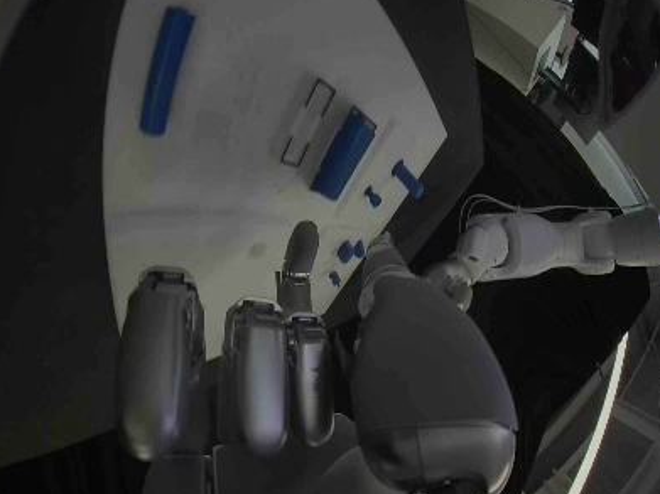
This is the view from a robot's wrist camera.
- the block at (345, 150) width: 2.7 cm
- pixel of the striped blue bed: no striped blue bed in view
